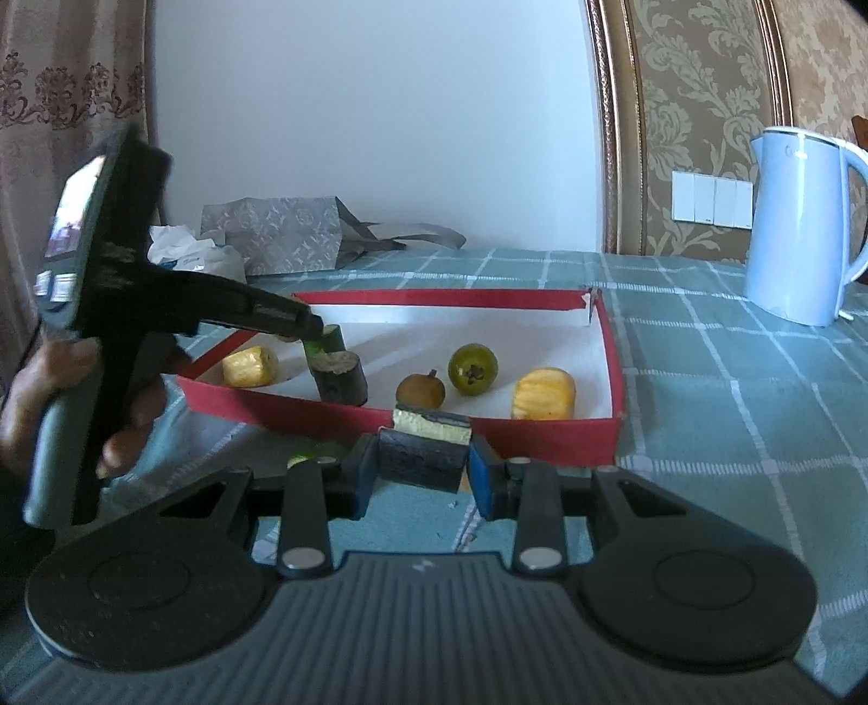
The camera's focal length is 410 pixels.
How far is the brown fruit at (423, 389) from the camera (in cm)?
26.8
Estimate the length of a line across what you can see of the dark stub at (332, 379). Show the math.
Actual size ≈ 3.5 cm
Edges: (315, 381), (364, 377)
Apparent size = √((364 − 315)² + (381 − 377)²) = 49 px
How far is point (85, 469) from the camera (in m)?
0.145
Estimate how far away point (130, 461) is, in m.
0.165
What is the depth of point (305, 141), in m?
0.842
